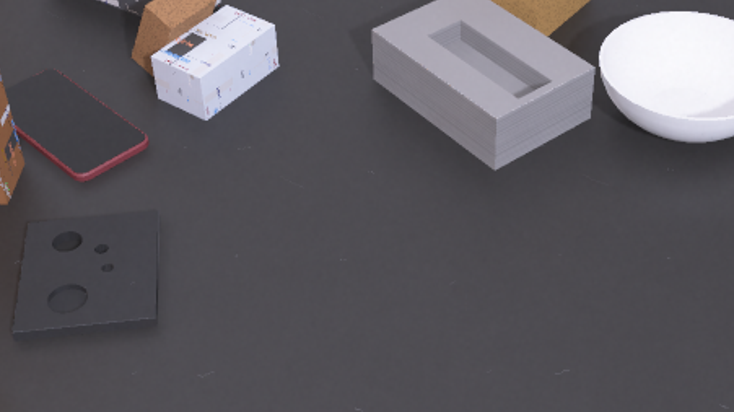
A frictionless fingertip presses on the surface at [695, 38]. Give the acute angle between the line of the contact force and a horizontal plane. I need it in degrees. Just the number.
28
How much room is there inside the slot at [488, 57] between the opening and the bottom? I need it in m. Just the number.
0.02
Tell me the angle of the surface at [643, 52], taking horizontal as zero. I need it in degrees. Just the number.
53
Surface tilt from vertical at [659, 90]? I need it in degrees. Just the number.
85
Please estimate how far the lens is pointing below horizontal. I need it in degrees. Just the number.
42
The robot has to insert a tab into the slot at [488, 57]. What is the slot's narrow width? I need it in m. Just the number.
0.04
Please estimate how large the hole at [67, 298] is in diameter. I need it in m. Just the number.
0.03
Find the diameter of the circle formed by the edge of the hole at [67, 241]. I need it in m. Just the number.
0.02
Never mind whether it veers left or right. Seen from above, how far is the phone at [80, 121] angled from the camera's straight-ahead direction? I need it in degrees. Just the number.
42
